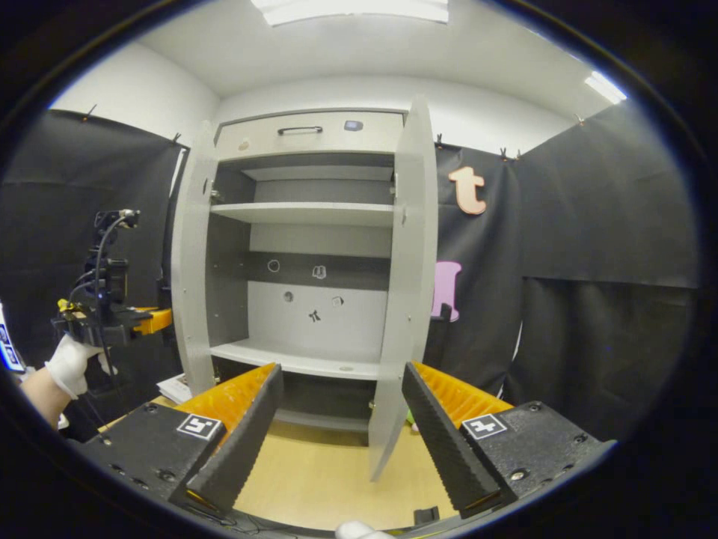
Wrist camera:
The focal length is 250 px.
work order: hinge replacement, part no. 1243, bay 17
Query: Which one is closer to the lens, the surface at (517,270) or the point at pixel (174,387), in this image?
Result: the point at pixel (174,387)
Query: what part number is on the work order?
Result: part no. 1243
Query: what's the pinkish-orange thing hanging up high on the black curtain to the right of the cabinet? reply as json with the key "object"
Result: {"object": "letter t"}
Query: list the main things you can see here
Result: cabinet, gripper jaws, black curtains, gloved hand, letter shapes, ceiling lights
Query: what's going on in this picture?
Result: a fisheye view past two gripper jaws shows an open, mostly empty cabinet surrounded by black curtains, with a gloved hand holding another device on the left.
